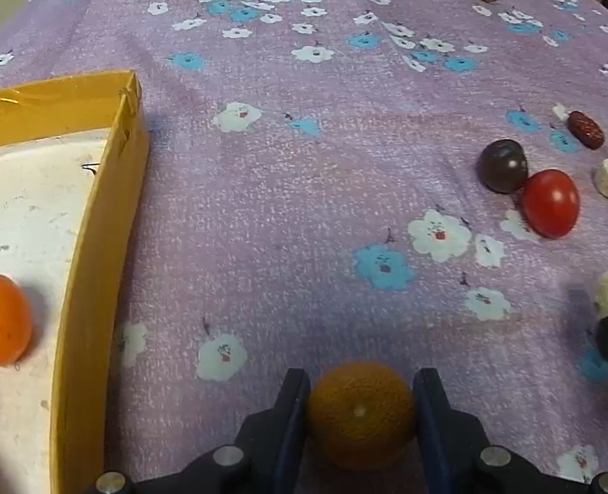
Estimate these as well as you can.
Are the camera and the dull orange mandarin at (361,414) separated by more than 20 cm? No.
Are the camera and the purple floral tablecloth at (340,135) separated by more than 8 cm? Yes.
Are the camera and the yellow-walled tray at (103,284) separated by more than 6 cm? Yes.
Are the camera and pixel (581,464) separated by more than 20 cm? No.
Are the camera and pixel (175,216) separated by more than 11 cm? Yes.
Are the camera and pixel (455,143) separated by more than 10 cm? Yes.
